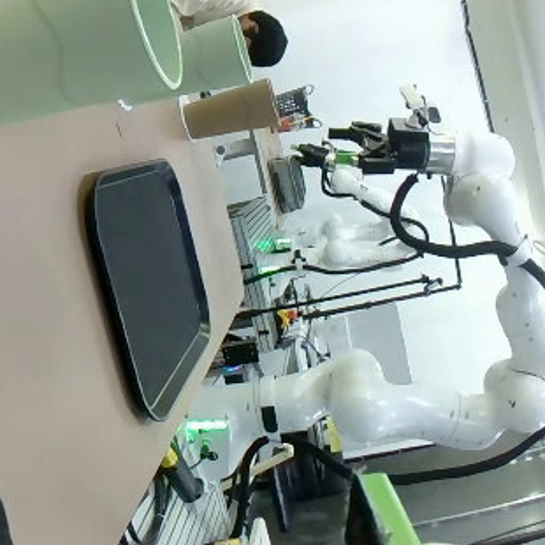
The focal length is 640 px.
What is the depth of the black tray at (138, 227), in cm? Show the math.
Physical size ≈ 27.7 cm
Edge pixels: (123, 169), (178, 392)
Size in pixels = √((178 − 123)² + (392 − 169)²) = 230 px
Distance from the camera = focal length × physical size ÷ size in pixels = 640 × 27.7 ÷ 230 = 77.1 cm
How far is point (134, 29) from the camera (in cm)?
27.9
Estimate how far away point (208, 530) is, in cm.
128.0
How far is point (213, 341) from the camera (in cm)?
101.2
